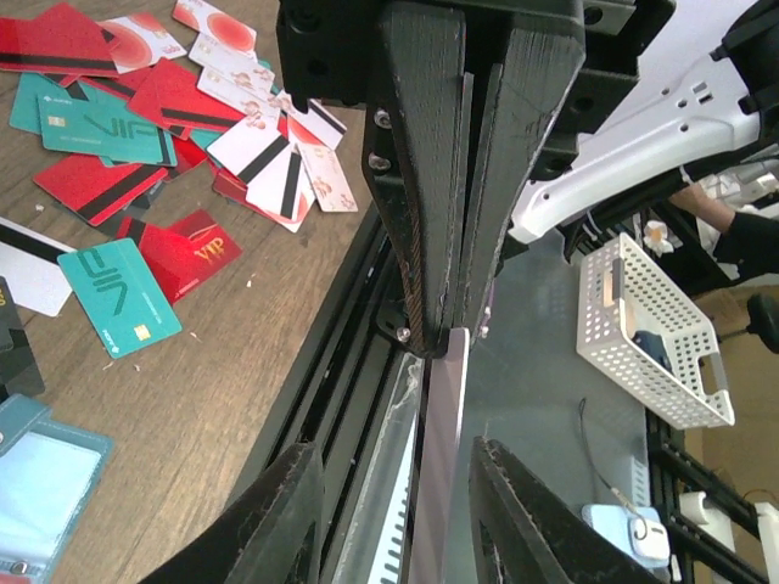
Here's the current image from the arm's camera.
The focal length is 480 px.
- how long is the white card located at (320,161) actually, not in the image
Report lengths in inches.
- 3.3 in
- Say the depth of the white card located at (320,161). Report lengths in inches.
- 21.2 in
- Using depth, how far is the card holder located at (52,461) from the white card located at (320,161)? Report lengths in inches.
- 14.9 in
